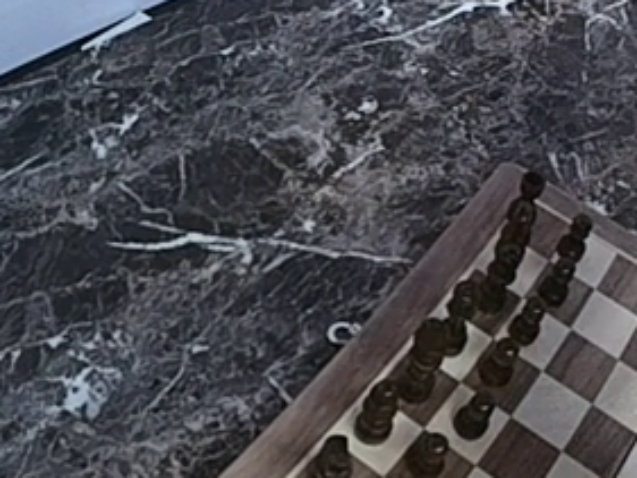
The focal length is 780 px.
Between pixel [66, 96] and pixel [608, 268], the one that lies farther from the camera is pixel [66, 96].
Measured from the camera, pixel [545, 53] is 56.1 cm away.
In camera coordinates, pixel [1, 352] has a depth of 38.4 cm.
Pixel [341, 89] lies at roughly 52.2 cm from the camera.
Out of pixel [139, 55] and pixel [264, 463], the one further from the camera is pixel [139, 55].
The real-world distance between pixel [608, 268] and pixel [545, 53] is approximately 21.4 cm.
